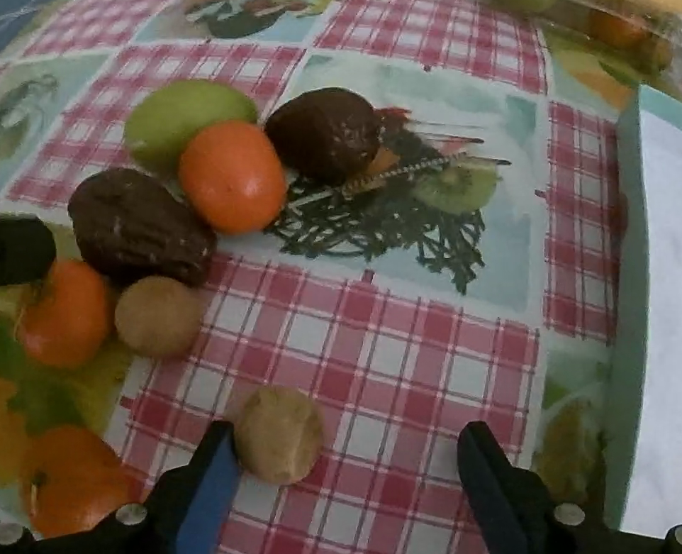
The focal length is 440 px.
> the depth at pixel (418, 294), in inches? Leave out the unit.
5.6
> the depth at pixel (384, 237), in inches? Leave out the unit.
6.0
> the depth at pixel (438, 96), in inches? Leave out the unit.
7.4
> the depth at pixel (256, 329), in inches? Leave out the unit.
5.4
